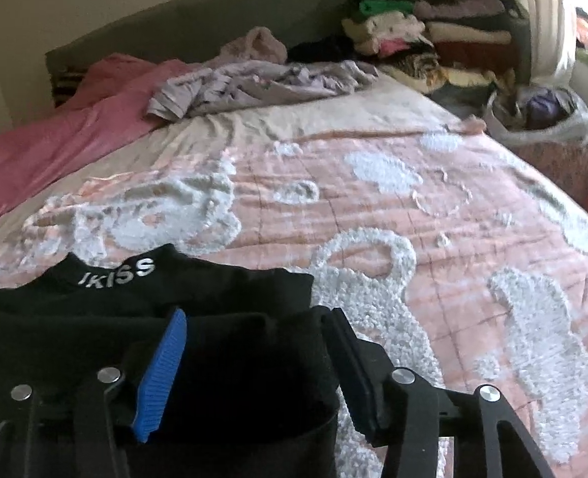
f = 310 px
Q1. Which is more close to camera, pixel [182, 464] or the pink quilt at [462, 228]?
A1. Pixel [182, 464]

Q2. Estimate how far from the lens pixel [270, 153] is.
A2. 51.6 centimeters

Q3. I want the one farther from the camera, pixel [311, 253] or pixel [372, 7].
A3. Pixel [372, 7]

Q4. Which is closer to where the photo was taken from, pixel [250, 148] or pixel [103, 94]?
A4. Pixel [250, 148]

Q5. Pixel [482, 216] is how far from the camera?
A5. 30.5 centimeters

